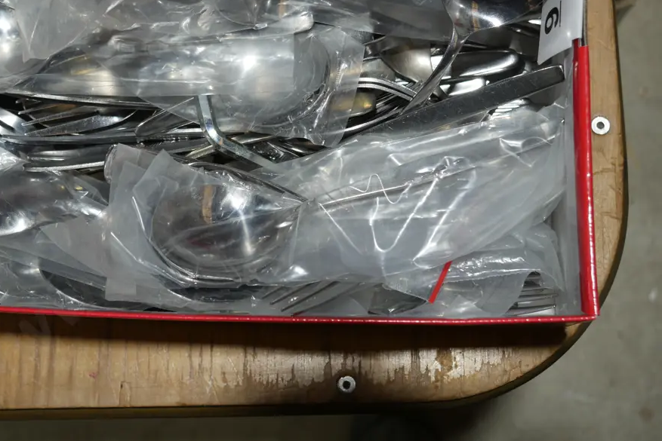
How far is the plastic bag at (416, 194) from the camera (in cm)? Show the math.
Edges: (270, 180), (564, 127)
Physical size ~ 17.6 cm
Size in the image = sqrt((564 - 270)**2 + (180 - 127)**2) = 299 px
Focal length ~ 1120 px
Distance = focal length * physical size / size in the image = 1120 * 17.6 / 299 = 65.9 cm
